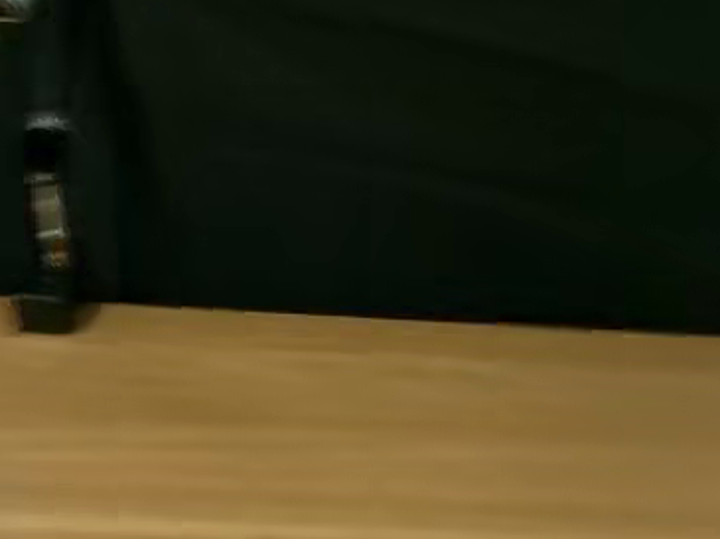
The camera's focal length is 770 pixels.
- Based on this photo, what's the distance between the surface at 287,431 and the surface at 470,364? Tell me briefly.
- Best guess: 16.4 centimetres.
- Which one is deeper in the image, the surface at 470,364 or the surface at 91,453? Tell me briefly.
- That's the surface at 470,364.
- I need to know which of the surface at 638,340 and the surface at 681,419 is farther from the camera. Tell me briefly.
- The surface at 638,340 is farther.
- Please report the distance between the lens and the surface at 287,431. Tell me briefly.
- Roughly 52.2 centimetres.
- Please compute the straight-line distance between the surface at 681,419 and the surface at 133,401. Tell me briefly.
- About 40.1 centimetres.
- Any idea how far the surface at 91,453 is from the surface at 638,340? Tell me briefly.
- About 44.5 centimetres.
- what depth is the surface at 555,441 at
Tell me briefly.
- Estimated at 53.3 centimetres.
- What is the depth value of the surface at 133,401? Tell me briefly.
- Around 53.7 centimetres.
